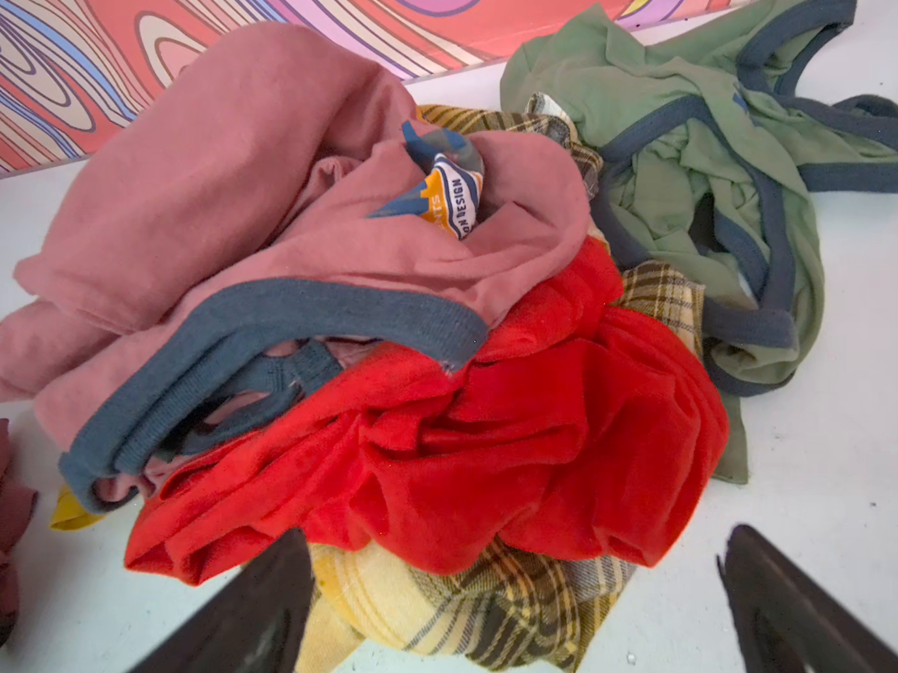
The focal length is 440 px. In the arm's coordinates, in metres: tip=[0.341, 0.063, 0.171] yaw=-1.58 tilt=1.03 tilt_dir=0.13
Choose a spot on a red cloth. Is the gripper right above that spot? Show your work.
Red cloth: pixel (559, 450)
Where the gripper would land: (570, 570)
Gap right in the picture ≈ 0.005 m, ignoring height (the point only appears left of the landing spot because of the viewpoint)
Gap up in the picture ≈ 0.037 m
Picture right, in the arm's axes = (cos(yaw), sin(yaw)) = (cos(-1.58), sin(-1.58)) = (-0.009, -1.000)
Picture up, in the arm's axes = (-sin(yaw), cos(yaw)) = (1.000, -0.009)
Move = gap right × picture right + gap up × picture up = 0.005 × (-0.009, -1.000) + 0.037 × (1.000, -0.009) = (0.037, -0.005) m
Target = tip + move = (0.341, 0.063) + (0.037, -0.005) = (0.378, 0.058) m
Distance to move = √(0.037² + (-0.005)²) = 0.037 m
Lined up (within 0.02 m)? 0.037 ≥ 0.02, so no
